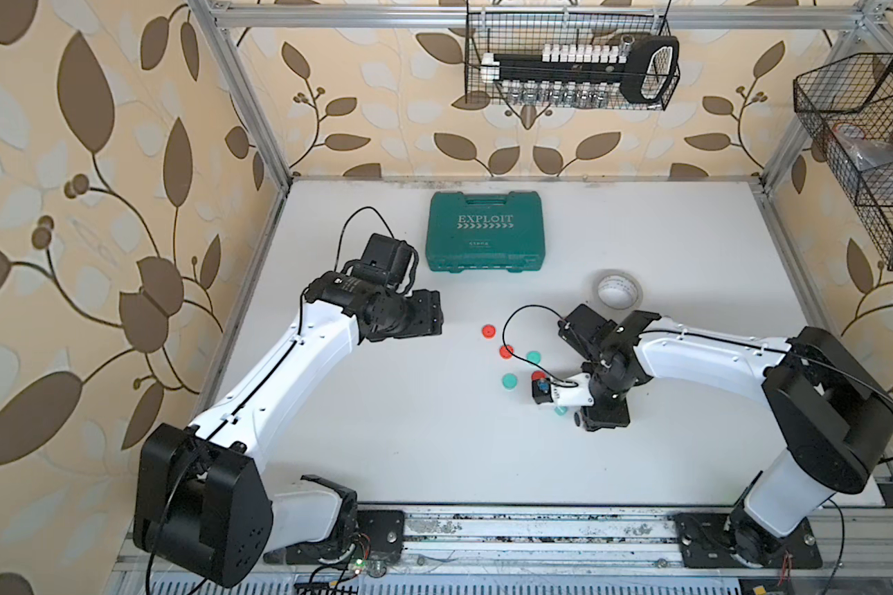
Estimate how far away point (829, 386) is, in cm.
51.6
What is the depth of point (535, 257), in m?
1.030
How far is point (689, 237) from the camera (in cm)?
110.9
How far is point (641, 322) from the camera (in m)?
0.668
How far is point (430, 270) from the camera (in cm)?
105.7
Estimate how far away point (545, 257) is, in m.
1.071
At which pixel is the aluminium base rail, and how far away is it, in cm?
(884, 561), 74.4 cm
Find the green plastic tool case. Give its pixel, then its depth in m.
(506, 232), 1.075 m
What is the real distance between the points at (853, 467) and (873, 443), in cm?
3.7
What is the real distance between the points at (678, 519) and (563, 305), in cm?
36.6
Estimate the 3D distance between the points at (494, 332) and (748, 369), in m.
0.533
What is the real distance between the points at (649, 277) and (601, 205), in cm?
22.0
